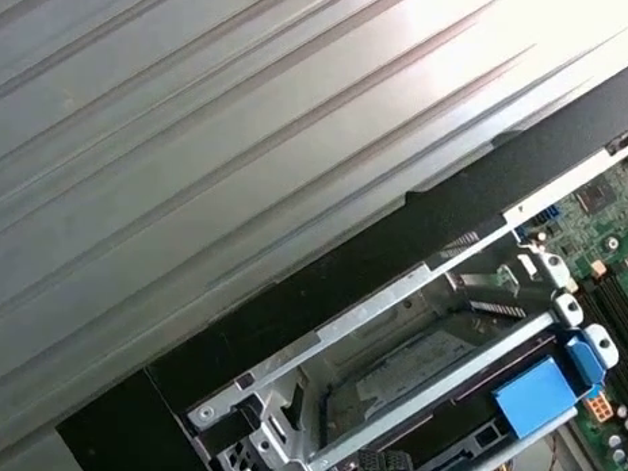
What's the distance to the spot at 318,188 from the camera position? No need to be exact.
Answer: 0.36 metres.
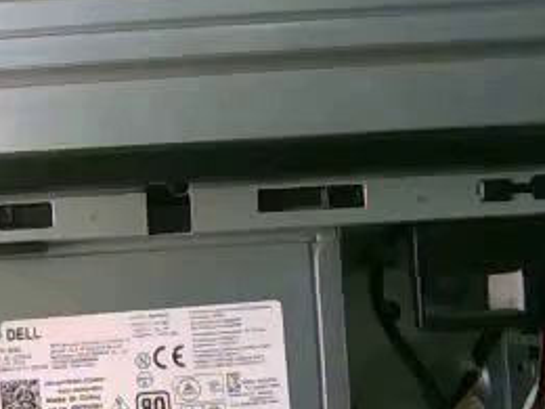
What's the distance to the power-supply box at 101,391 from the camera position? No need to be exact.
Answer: 0.21 metres.
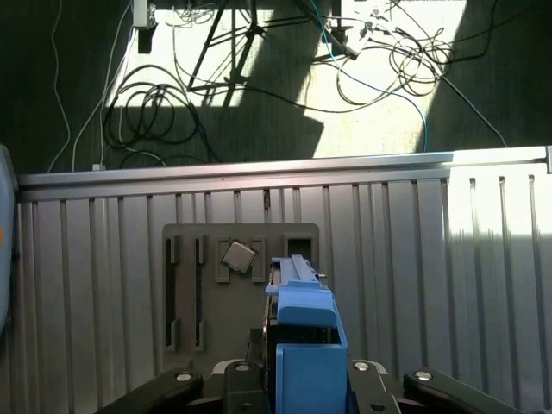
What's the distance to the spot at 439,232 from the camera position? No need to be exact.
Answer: 0.46 metres.
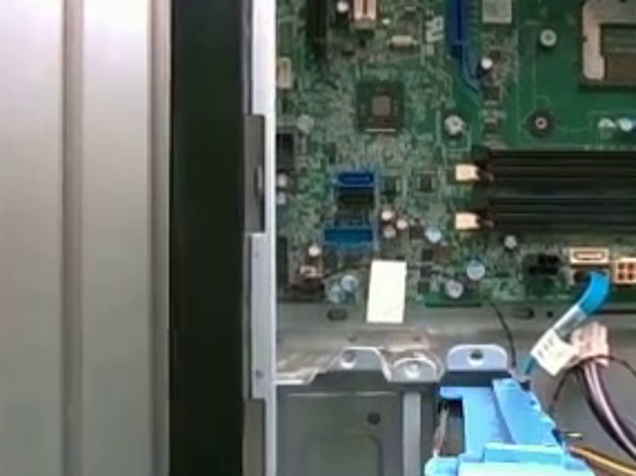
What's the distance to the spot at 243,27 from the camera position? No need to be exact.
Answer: 0.24 metres.
